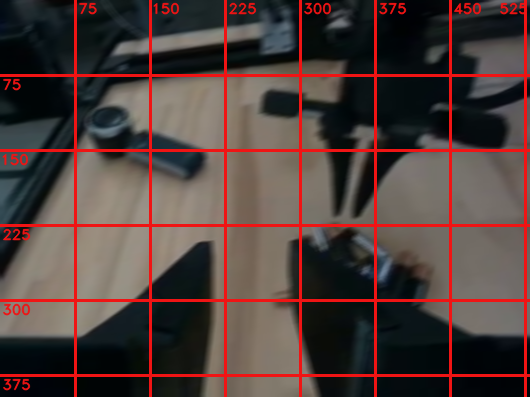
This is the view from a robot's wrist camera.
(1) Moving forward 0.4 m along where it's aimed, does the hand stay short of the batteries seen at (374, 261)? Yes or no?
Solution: no
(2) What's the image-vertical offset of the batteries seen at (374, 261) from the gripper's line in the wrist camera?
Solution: 0.110 m down
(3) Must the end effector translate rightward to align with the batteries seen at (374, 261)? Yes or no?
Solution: yes
